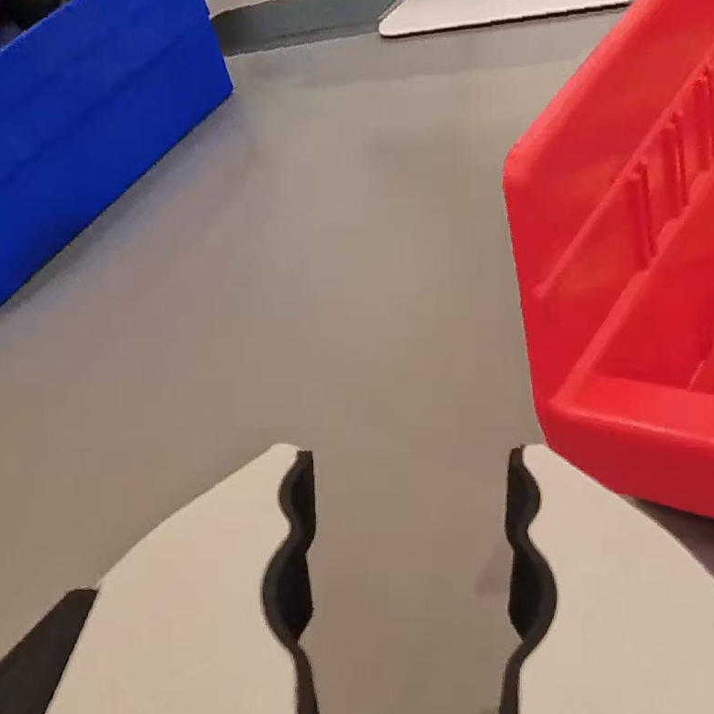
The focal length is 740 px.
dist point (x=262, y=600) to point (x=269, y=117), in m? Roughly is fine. 0.51 m
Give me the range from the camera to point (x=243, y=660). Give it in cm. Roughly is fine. 8 cm
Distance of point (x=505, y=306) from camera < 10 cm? No
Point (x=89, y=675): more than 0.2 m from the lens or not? No
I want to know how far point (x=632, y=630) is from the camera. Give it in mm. 79 mm
